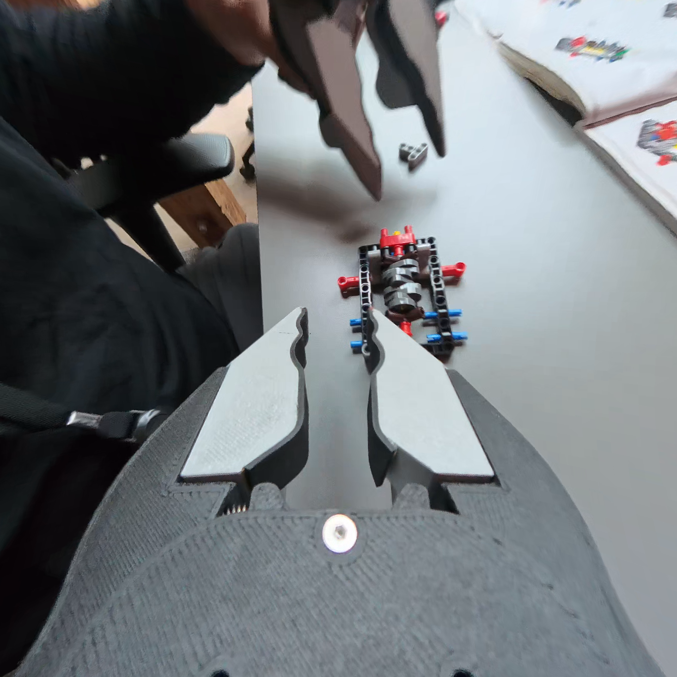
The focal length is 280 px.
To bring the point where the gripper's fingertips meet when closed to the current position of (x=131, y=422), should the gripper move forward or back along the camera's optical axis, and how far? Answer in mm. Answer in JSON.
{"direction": "forward", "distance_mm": 22}

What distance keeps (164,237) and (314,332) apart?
1.222 ft

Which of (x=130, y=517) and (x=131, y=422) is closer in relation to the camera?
(x=130, y=517)

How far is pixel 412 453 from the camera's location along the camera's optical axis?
68mm

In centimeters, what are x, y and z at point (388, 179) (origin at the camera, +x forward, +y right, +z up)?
(24.7, 4.4, 13.9)

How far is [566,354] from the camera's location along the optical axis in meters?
0.17

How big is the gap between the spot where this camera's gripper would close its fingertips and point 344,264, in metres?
0.08

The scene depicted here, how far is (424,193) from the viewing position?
233 mm

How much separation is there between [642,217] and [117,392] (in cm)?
36.6

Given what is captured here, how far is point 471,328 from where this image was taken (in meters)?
0.18

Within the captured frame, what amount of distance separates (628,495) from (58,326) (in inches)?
13.01

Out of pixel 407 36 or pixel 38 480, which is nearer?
pixel 38 480

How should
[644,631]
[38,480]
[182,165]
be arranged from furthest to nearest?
[182,165] → [38,480] → [644,631]

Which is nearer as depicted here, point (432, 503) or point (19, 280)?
point (432, 503)

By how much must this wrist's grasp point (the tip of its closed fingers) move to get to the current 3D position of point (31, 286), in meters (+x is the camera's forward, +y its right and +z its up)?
(0.024, -0.191, 0.018)

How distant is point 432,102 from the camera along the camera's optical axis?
193 millimetres

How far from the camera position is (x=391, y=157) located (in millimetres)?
258

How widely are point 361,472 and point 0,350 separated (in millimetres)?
209

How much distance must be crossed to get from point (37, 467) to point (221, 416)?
0.15m

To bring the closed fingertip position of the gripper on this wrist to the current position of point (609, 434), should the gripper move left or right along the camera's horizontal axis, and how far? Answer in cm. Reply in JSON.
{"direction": "right", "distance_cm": 14.0}

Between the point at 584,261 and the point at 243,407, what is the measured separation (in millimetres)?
225

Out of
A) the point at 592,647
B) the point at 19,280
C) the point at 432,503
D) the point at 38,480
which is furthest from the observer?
the point at 19,280

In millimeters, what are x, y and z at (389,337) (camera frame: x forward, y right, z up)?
(111, 20, 0)

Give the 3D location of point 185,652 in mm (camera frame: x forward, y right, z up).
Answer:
(38, -20, -42)

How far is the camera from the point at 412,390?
8.6cm

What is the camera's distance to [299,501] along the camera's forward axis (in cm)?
16.3

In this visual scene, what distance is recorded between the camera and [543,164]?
0.22m
